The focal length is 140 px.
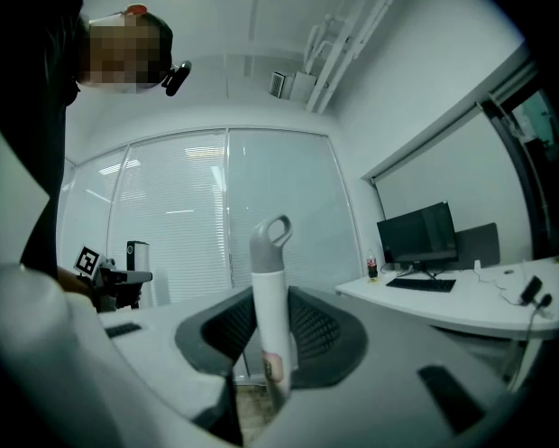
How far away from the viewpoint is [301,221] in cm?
113.3

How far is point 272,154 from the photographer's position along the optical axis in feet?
3.992

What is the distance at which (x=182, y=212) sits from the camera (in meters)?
0.937

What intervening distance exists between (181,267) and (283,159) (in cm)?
126.8

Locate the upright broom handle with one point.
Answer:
(270, 288)

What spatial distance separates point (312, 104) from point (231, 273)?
2.052m

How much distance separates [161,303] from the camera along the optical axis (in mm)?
758

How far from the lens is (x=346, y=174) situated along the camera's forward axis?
4.372 ft

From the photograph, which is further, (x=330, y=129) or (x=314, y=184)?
(x=330, y=129)

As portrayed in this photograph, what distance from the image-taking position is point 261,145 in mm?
1216

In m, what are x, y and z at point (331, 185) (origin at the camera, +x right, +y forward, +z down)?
(0.514, 1.279, -0.379)

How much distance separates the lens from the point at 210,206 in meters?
0.993

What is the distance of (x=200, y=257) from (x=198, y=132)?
1.224 m

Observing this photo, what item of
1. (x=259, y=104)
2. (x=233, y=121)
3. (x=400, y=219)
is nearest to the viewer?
(x=400, y=219)

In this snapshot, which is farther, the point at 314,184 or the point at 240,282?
the point at 314,184

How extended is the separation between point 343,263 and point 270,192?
0.887 meters

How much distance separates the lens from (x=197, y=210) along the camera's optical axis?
967 millimetres

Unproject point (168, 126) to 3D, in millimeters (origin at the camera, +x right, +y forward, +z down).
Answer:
(-1220, 1042, -1064)
